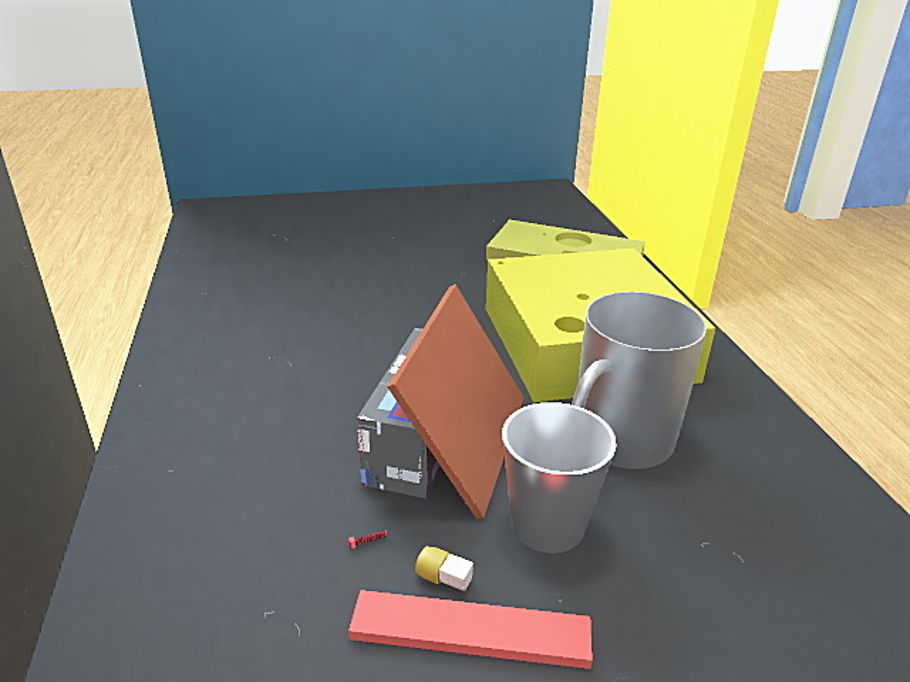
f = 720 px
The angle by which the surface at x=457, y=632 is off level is 0 degrees.
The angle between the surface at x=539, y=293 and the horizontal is 0 degrees.
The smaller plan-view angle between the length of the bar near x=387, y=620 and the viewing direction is 84 degrees.
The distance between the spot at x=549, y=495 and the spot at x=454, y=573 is 8.1 centimeters.
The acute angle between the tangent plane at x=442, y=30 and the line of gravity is 0 degrees.
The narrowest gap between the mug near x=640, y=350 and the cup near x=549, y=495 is 1.5 centimeters.
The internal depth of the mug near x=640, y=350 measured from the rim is 11.1 centimeters.
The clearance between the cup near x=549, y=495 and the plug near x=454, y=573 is 4.7 centimeters.
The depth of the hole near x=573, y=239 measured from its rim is 1.0 centimeters.
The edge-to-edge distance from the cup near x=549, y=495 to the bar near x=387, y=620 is 5.5 centimeters.
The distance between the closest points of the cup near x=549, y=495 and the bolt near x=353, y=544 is 9.0 centimeters.
